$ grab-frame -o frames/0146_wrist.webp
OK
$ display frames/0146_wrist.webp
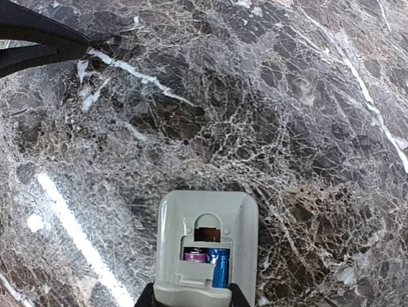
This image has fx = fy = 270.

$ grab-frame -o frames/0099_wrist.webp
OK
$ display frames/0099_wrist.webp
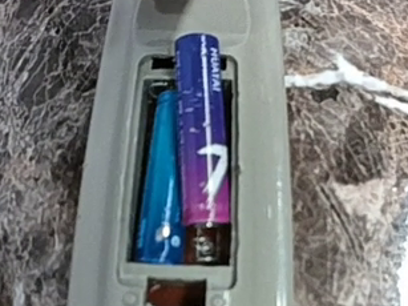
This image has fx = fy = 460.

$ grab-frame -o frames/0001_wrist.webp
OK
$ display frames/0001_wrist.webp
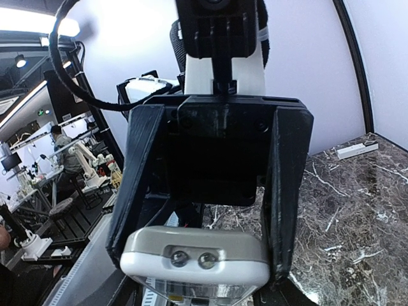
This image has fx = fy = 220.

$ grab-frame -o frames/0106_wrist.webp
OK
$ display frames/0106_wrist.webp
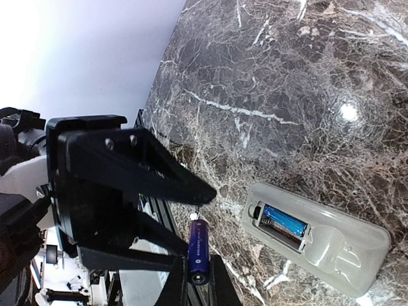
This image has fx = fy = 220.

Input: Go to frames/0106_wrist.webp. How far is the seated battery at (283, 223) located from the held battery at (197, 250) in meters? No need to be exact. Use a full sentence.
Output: Going straight from the seated battery at (283, 223) to the held battery at (197, 250) covers 0.09 meters.
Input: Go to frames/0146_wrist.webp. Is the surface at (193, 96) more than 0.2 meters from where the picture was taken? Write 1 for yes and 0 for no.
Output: 0
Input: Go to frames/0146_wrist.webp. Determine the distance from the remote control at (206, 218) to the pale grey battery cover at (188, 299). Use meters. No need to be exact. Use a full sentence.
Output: Measured in 3D, the distance from the remote control at (206, 218) to the pale grey battery cover at (188, 299) is 0.04 meters.
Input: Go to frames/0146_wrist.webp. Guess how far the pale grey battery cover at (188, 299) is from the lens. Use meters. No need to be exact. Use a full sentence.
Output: The pale grey battery cover at (188, 299) is at a depth of 0.08 meters.
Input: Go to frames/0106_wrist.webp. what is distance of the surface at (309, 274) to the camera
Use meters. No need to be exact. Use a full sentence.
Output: From the lens, the surface at (309, 274) is about 0.14 meters away.
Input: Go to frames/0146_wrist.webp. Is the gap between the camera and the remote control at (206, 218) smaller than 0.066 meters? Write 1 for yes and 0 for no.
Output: 0
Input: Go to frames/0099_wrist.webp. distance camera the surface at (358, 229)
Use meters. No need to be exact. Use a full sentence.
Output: As far as I can tell, the surface at (358, 229) is 0.11 meters from the camera.
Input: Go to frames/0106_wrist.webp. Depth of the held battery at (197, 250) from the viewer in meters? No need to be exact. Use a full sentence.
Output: The scene depth at the held battery at (197, 250) is 0.09 meters.
